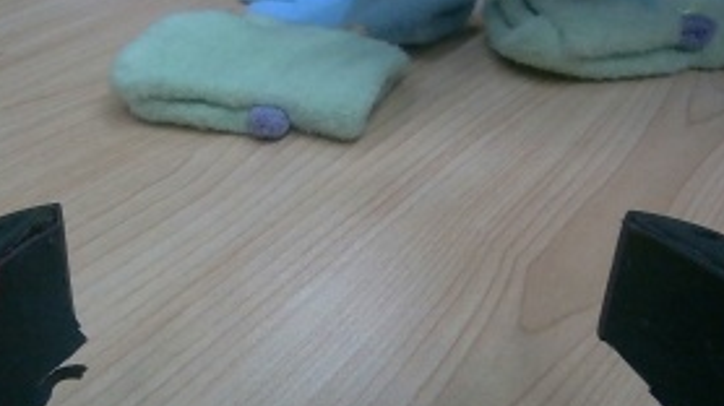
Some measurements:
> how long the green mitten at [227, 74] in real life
That's around 0.107 metres.
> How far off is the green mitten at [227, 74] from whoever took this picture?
It's about 0.224 metres away.
